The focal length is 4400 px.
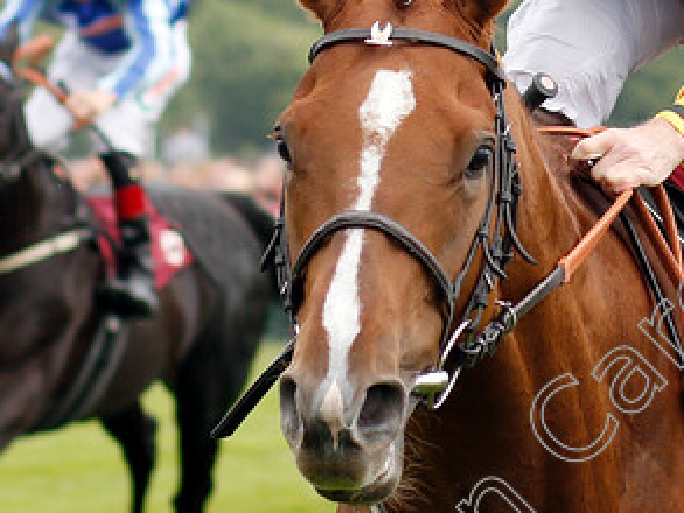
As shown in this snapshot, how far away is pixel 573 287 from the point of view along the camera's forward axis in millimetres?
6333

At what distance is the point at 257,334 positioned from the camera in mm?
18832

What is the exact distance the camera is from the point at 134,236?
16.7m

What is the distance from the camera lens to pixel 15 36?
15828 mm

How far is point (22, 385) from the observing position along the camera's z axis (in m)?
15.3

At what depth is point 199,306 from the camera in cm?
1790

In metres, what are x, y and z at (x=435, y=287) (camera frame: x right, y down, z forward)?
(0.11, 0.04, 5.33)

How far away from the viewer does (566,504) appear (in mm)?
6319

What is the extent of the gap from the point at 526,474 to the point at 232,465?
21.4m

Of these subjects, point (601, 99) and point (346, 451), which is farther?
point (601, 99)

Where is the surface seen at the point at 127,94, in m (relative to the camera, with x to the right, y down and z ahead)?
(-0.81, -0.61, 16.71)

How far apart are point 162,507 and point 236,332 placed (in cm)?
450

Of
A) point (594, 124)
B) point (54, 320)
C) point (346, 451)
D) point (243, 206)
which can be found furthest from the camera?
point (243, 206)

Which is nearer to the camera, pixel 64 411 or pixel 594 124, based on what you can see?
pixel 594 124

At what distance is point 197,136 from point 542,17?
169 ft

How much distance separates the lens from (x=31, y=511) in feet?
73.1

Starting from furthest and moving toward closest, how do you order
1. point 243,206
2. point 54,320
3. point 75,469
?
point 75,469 → point 243,206 → point 54,320

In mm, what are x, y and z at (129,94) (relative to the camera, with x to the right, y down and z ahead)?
(-805, -616, 16743)

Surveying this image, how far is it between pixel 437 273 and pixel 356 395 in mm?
359

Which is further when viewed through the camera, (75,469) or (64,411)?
(75,469)

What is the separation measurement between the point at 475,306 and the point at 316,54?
401 millimetres

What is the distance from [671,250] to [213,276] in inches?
447

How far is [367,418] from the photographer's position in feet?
16.5
